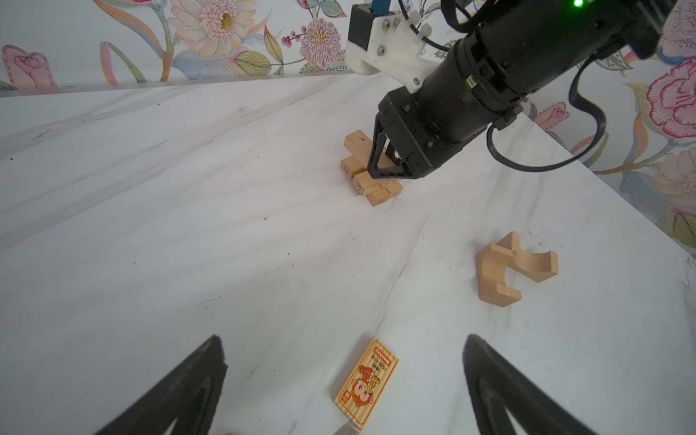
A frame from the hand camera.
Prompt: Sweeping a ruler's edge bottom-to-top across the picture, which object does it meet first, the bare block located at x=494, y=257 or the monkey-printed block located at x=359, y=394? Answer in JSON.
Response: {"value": "the monkey-printed block"}

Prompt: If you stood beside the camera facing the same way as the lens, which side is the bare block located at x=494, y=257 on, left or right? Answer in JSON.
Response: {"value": "right"}

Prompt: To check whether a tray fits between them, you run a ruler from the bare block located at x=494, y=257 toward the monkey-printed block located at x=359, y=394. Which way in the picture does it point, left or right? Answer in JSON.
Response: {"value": "left"}

